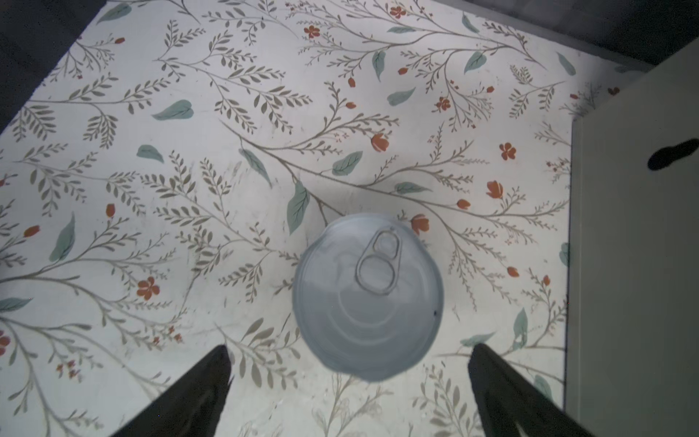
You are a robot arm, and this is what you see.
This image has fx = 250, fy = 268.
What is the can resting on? A floral-patterned surface
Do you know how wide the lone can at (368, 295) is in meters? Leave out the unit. 0.074
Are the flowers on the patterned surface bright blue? No, they're orange-red
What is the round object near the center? A can with a pull tab
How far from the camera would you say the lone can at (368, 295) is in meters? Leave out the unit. 0.122
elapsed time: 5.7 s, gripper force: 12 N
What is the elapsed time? 5.7 s
